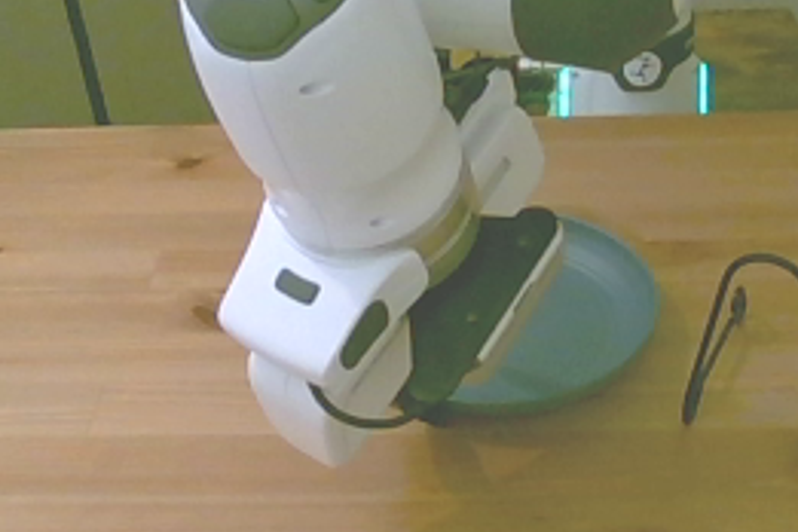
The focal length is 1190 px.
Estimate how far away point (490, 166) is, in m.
0.597
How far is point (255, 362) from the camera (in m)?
0.536
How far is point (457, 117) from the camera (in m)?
0.568
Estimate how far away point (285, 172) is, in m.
0.454
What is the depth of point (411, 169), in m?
0.478
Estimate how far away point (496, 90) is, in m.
0.596
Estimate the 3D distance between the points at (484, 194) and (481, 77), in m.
0.060
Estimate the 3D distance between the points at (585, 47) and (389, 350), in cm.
18.8
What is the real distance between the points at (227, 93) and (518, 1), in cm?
11.8
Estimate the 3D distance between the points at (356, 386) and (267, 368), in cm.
4.7
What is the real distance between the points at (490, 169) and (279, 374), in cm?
15.0
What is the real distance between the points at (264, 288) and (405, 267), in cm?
6.3
